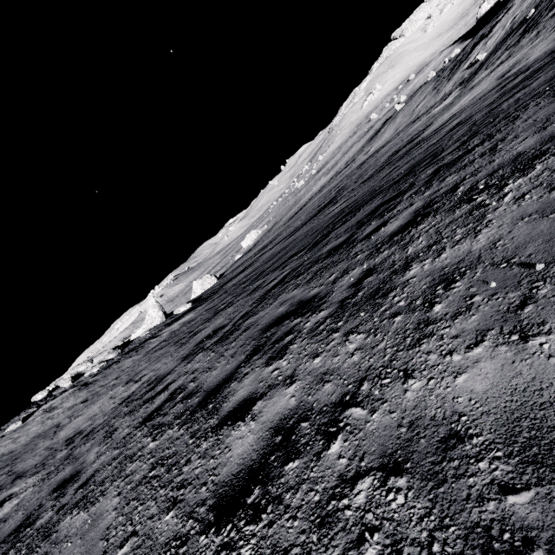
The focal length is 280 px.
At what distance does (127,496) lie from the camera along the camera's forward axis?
3.29 meters

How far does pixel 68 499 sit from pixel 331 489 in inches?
219

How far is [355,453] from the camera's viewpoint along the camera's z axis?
66.3 inches

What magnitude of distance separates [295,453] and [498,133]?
661cm

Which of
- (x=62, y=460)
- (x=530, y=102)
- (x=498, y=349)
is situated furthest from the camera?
(x=62, y=460)

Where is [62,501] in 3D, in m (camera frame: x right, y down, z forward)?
(-3.72, 3.88, 4.80)

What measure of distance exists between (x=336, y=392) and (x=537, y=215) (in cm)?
228

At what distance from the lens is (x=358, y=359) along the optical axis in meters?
2.40

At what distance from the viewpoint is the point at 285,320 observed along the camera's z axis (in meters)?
4.57

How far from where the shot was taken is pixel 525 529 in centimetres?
98

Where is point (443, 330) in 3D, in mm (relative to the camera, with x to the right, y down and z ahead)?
(1194, 383, 1995)

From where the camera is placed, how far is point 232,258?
75.0m

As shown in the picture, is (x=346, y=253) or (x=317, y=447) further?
(x=346, y=253)

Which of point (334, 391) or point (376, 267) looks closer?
point (334, 391)

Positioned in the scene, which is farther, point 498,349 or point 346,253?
point 346,253

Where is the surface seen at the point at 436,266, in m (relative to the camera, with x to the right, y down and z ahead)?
(1.60, -0.11, 2.79)

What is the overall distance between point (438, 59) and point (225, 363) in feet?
332

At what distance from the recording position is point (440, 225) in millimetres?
3582

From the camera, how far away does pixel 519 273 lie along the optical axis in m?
1.96

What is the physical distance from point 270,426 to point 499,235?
2678mm

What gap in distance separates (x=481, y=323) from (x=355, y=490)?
4.23 feet

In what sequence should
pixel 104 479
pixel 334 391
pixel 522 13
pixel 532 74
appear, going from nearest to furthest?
pixel 334 391 → pixel 104 479 → pixel 532 74 → pixel 522 13

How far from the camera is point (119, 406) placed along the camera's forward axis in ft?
27.8
